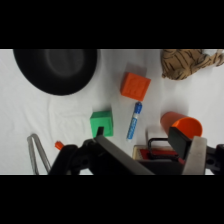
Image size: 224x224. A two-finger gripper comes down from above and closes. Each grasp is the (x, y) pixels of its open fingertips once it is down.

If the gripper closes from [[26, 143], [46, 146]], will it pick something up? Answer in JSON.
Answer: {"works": true}

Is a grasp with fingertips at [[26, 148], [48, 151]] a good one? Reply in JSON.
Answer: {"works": true}

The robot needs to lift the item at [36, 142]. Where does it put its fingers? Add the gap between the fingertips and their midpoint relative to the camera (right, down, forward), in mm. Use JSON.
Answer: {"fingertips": [[27, 149], [46, 151]], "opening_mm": 60, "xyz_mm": [-243, 120, 391]}

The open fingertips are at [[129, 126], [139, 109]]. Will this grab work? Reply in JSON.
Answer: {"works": false, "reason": "too_narrow"}

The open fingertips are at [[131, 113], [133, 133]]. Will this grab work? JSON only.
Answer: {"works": false, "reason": "too_narrow"}

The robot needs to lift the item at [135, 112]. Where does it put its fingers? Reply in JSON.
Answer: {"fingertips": [[127, 120], [138, 123]]}

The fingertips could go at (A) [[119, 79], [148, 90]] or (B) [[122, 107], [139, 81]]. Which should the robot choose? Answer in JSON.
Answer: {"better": "A", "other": "finger_hits_object"}

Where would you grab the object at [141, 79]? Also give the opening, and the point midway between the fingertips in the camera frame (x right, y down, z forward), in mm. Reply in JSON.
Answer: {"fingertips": [[117, 80], [149, 91]], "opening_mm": 90, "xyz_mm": [55, -71, 314]}

